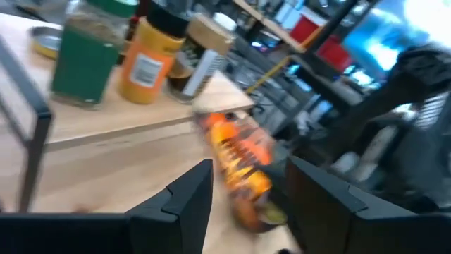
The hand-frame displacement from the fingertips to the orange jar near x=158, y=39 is 7.9cm to the left, 6.3cm up and 14.7cm forward.
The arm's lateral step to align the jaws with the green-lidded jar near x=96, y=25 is 11.1cm to the left.
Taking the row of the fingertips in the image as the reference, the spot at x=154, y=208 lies below it.
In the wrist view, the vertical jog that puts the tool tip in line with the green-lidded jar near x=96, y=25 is 7.1cm up.
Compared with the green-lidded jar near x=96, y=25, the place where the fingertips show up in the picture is lower.
